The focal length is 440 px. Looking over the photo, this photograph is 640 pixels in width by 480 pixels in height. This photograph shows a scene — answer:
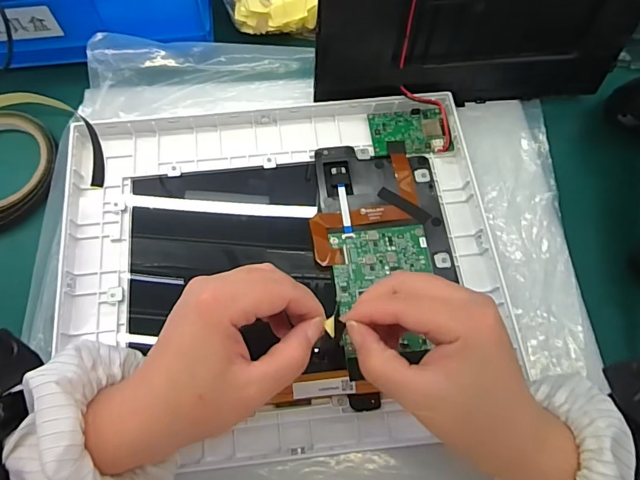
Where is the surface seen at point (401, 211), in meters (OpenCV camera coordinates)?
(0.061, -0.021, 0.331)

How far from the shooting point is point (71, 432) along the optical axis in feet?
0.587

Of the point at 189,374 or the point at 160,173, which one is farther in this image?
the point at 160,173

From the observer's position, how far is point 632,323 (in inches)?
13.11

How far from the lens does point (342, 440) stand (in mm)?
283

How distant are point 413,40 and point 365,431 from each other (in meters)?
0.275

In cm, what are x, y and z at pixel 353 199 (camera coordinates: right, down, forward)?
(2.5, -3.1, 33.4)

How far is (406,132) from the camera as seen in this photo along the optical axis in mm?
359

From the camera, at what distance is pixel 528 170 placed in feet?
1.186

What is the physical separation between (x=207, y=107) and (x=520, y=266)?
0.276 meters

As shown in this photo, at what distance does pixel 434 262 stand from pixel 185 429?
0.206 meters

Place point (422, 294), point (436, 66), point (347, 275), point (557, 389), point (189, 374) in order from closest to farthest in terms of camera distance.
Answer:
point (189, 374) < point (422, 294) < point (557, 389) < point (347, 275) < point (436, 66)

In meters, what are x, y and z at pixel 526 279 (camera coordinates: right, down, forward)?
(0.150, 0.029, 0.330)

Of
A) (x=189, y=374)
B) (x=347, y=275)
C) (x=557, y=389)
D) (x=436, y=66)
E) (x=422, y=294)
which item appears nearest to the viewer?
(x=189, y=374)

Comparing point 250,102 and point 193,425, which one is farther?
point 250,102

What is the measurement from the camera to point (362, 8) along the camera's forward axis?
0.294 meters

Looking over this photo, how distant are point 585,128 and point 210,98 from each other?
1.056ft

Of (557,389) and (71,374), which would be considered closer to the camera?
(71,374)

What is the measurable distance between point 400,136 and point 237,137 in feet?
0.434

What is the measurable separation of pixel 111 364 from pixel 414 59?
29.5cm

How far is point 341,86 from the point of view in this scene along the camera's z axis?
34.1 cm

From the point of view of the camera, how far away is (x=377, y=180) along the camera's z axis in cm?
34.2

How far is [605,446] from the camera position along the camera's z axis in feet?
0.676
